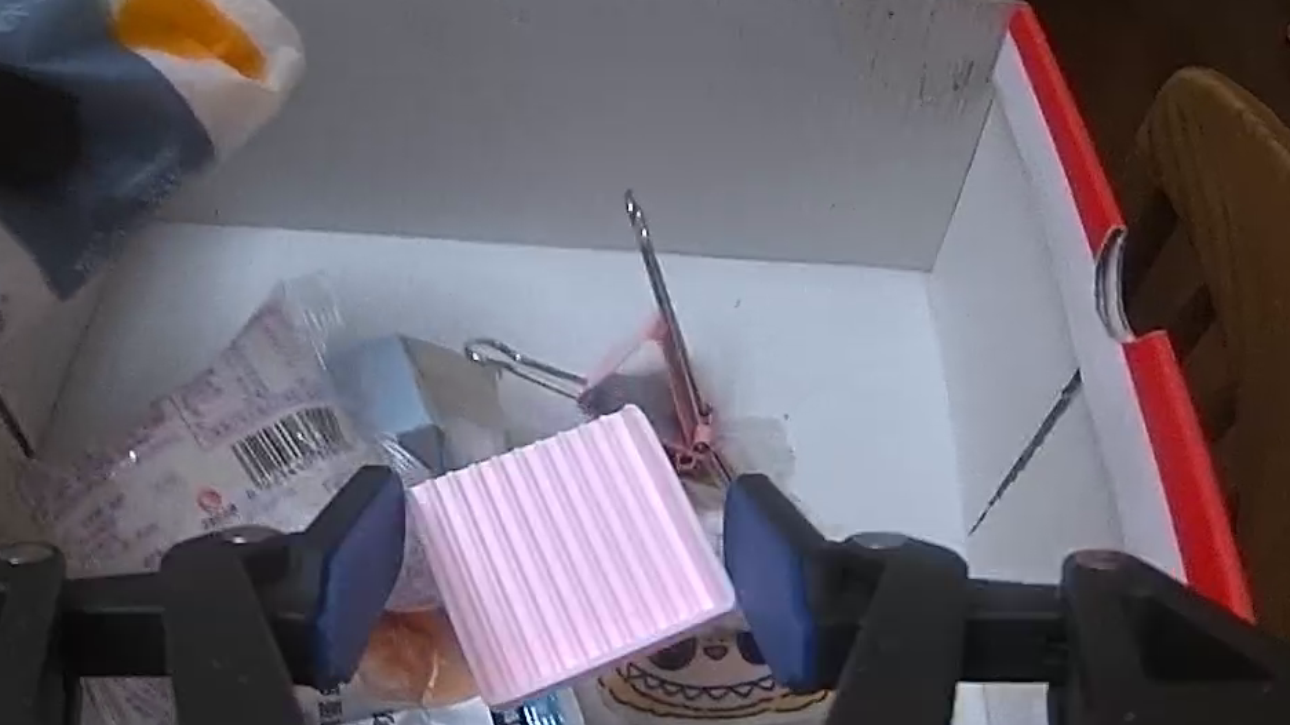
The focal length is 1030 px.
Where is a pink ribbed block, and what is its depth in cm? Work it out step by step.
Location: (572, 558)
Edges: (444, 603), (689, 505)
Apparent size = sqrt((689 - 444)^2 + (603 - 505)^2) = 264 px
Physical size: about 4.0 cm
Depth = focal length * physical size / apparent size = 1030 * 4.0 / 264 = 15.6 cm
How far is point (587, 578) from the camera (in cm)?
14.5
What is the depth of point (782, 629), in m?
0.105
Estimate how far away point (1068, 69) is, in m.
1.732
